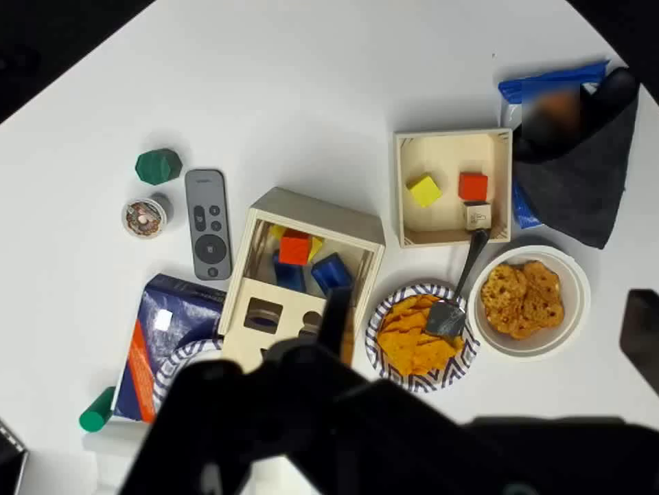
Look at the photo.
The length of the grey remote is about 140 mm.
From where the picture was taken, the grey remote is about 619 mm away.
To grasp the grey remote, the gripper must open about 47 mm.
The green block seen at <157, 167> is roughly 48 mm across.
